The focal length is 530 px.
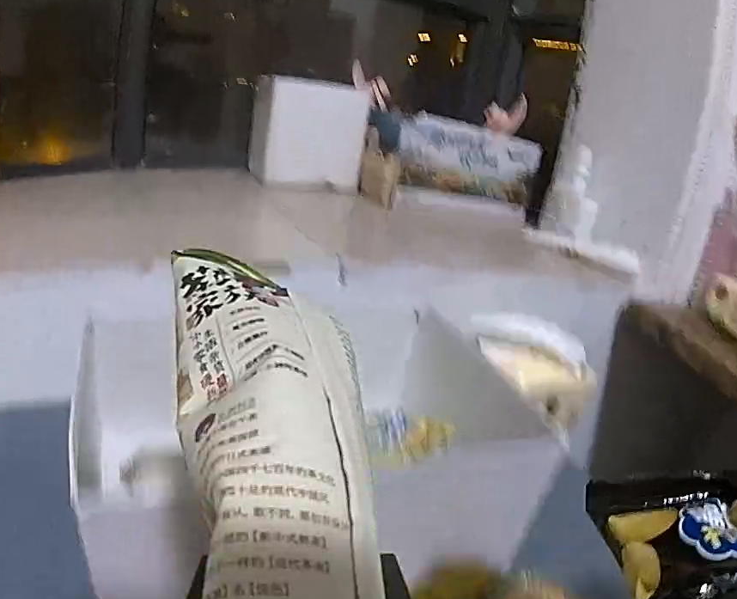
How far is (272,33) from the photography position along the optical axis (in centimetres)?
91.7

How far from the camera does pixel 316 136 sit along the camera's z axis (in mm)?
835

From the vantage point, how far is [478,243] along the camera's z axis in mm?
722

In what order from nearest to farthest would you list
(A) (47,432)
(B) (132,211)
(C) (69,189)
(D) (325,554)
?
(D) (325,554)
(A) (47,432)
(B) (132,211)
(C) (69,189)

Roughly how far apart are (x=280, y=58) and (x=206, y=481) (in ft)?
3.26

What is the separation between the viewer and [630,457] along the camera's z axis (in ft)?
3.21

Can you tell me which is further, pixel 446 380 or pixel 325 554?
pixel 446 380

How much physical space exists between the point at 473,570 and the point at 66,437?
1.128 ft

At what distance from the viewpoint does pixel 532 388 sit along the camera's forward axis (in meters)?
0.48

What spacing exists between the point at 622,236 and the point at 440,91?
1.705 feet

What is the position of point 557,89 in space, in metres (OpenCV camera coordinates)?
(0.396, -0.454, 0.997)

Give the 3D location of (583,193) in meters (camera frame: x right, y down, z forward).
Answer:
(0.380, -0.204, 0.878)

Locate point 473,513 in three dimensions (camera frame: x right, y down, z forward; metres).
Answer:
(0.068, 0.128, 0.302)

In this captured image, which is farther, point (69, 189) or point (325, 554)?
point (69, 189)

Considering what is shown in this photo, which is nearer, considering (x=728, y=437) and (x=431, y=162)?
(x=431, y=162)

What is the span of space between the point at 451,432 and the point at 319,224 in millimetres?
329

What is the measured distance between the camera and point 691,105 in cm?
69.1

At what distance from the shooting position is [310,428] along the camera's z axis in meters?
0.11

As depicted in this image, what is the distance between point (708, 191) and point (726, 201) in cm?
5.9

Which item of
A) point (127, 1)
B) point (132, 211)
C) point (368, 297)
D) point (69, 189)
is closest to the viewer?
point (368, 297)

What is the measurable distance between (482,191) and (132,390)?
72.5 cm

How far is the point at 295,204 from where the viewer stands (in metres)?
0.74

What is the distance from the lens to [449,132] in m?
0.86
